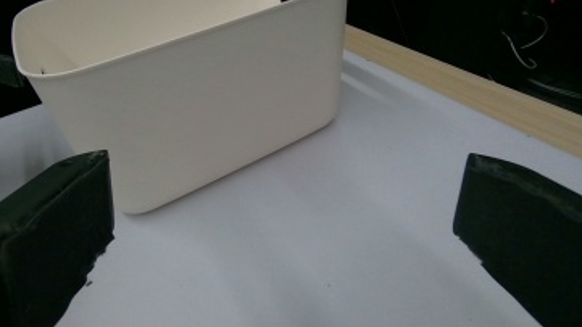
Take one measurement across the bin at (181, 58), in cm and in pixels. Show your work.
Actual size ≈ 22.8 cm
Edge pixels: (54, 117), (342, 38)
Size in pixels = √((342 − 54)² + (117 − 38)²) = 299 px
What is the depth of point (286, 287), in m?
0.236
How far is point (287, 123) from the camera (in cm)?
31.7
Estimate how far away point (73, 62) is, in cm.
35.9
